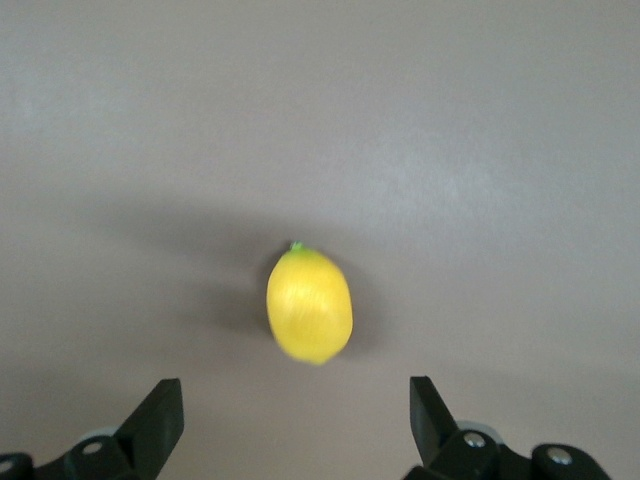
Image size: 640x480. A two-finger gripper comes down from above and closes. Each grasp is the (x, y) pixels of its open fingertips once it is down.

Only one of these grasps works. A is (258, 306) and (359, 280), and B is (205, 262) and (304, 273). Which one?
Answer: A

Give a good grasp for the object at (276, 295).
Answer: [[257, 301], [365, 299]]

